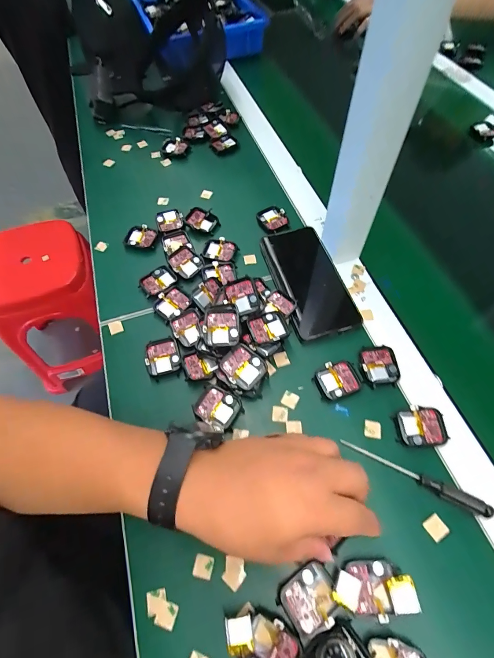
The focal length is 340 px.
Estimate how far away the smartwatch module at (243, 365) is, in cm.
34.8
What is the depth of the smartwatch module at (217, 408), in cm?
34.6
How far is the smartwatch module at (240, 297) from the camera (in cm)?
37.9
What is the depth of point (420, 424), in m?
0.32
